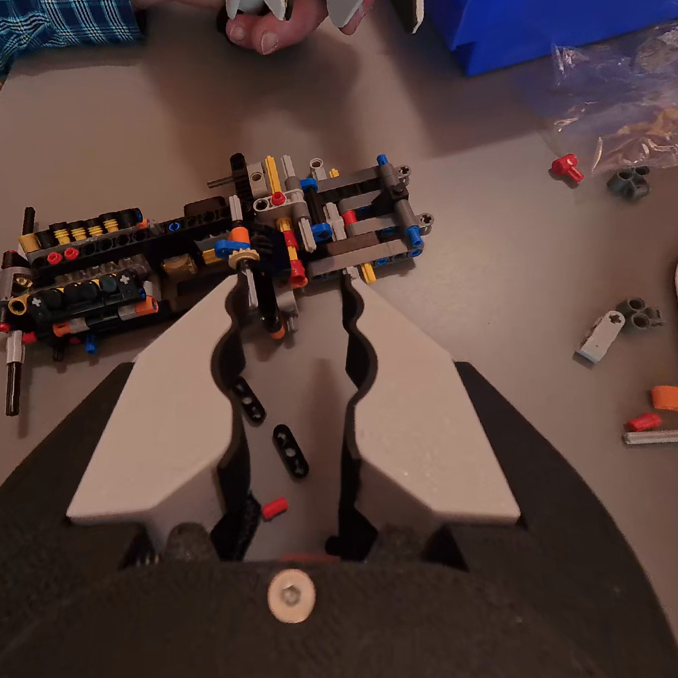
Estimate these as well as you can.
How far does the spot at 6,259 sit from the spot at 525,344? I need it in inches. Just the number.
9.7
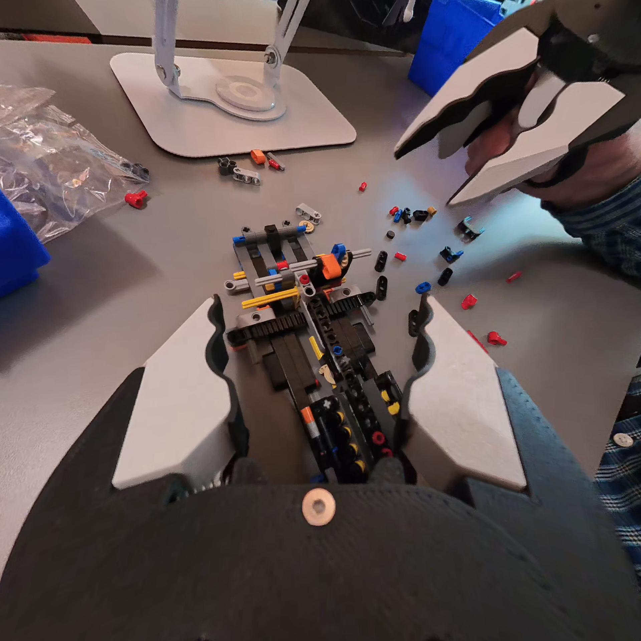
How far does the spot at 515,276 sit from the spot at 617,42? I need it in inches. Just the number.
6.6
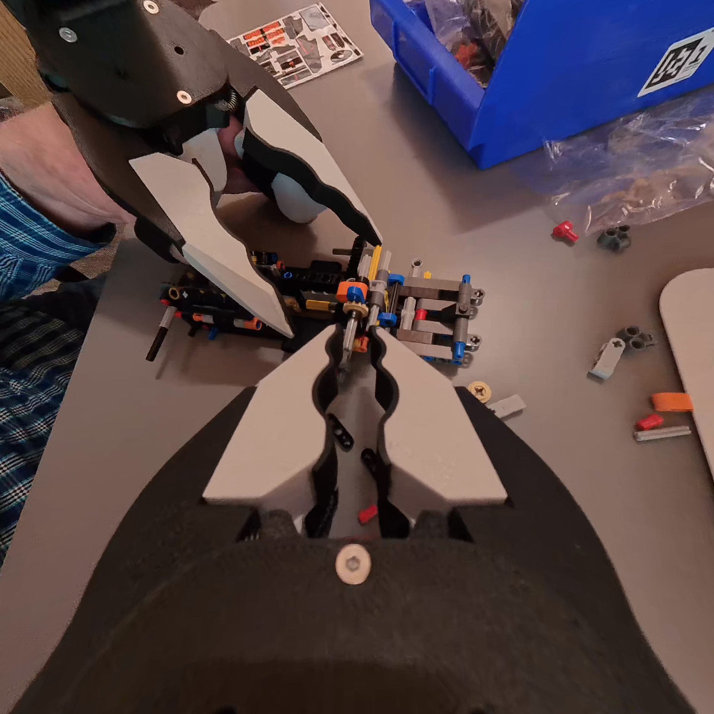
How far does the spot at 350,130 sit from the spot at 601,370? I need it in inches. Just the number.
11.0
